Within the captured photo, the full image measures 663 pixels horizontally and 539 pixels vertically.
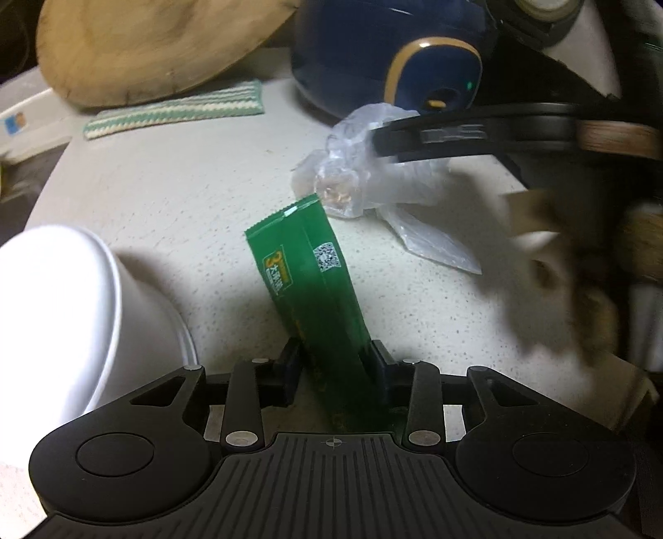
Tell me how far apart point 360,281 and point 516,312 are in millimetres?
128

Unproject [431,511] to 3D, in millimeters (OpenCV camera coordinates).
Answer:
(17, 41, 40)

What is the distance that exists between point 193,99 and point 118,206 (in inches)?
7.49

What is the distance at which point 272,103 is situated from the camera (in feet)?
1.131

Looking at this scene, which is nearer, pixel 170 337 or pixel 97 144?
pixel 170 337

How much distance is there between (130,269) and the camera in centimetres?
18.2

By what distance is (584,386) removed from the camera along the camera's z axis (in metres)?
0.179

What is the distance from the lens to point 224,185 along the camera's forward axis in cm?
24.2

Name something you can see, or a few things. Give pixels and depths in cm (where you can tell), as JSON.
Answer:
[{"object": "crumpled clear plastic bag", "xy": [373, 183]}, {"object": "white cup", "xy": [62, 311]}, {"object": "long green wrapper", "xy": [307, 273]}, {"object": "speckled counter", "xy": [165, 199], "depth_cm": 22.4}]

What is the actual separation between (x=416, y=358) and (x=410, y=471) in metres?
0.135

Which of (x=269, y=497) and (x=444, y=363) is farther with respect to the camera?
(x=444, y=363)

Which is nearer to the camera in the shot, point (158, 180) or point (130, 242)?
point (130, 242)

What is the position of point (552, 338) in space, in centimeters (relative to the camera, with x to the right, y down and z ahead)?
(17.9, 5.3, 20.3)

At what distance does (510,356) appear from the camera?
18.9cm

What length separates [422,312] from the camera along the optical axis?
200mm

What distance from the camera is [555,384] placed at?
17.8 cm

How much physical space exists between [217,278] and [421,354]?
13.7 centimetres

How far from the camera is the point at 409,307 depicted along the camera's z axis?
201 millimetres
